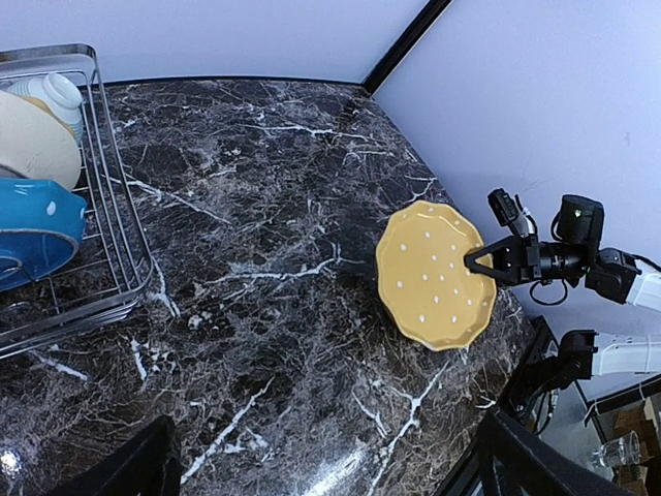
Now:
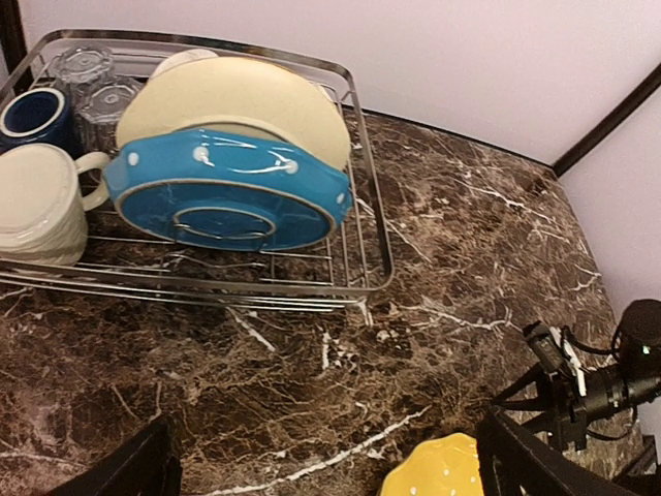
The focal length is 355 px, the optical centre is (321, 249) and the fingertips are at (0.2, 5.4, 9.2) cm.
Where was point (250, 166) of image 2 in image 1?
out of view
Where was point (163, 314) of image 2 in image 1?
out of view
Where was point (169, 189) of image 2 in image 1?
out of view
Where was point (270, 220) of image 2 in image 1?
[8, 256]
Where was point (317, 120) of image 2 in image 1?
[21, 134]
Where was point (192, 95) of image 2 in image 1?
out of view
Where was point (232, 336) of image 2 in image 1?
[43, 379]
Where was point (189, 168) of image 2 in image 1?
out of view
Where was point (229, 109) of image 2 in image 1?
out of view
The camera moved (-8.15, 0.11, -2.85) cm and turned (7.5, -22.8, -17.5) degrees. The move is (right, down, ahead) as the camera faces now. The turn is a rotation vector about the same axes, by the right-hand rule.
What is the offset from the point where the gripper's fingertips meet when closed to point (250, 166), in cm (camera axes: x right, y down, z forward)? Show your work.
Same point in image 1: out of view, so can't triangulate
Depth ≈ 18.7 cm
Right of the camera ≈ -3.9 cm
Down from the camera ≈ -4.5 cm
From the fingertips = (right, down, depth) − fingertips = (-3.9, -4.5, 18.7) − (0.2, 5.4, 9.2) = (-4.1, -9.9, 9.5) cm
Is that point where the fingertips would close? no
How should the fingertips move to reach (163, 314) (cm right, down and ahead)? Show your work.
Same point in image 1: out of view, so can't triangulate
Depth ≈ 31.2 cm
Right of the camera ≈ -15.1 cm
Down from the camera ≈ 6.2 cm
From the fingertips = (right, down, depth) − fingertips = (-15.1, 6.2, 31.2) − (0.2, 5.4, 9.2) = (-15.3, 0.8, 22.0) cm
Is that point where the fingertips would close? no
